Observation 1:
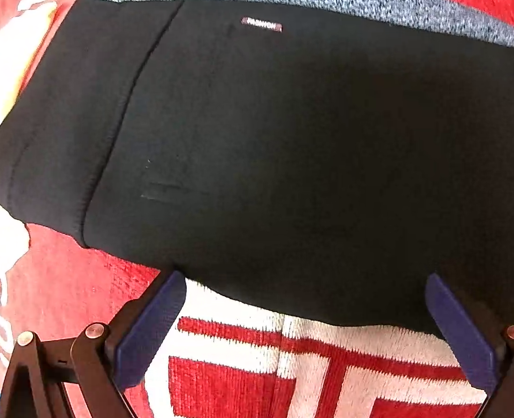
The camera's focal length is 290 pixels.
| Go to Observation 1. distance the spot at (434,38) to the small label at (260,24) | 9.7 cm |
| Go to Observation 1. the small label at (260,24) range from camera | 12.9 cm |
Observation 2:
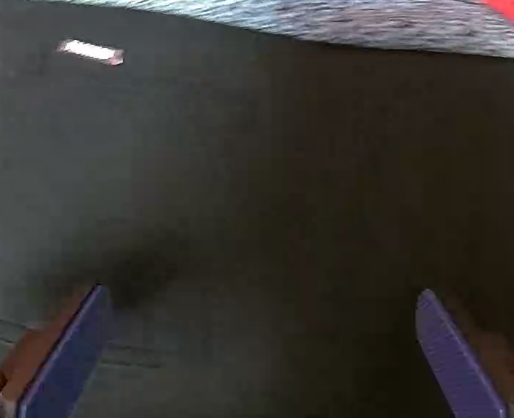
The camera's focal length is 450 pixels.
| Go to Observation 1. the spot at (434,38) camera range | 11.7 cm |
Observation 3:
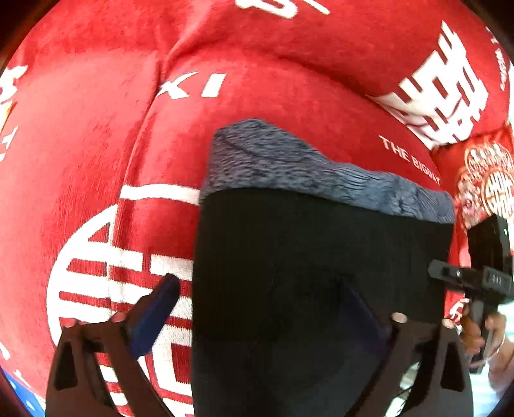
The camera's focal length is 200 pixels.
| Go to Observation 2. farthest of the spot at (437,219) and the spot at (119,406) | the spot at (437,219) |
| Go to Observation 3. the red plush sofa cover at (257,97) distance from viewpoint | 20.2 cm |
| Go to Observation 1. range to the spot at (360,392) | 10.3 cm |
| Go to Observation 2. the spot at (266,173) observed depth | 13.8 cm |
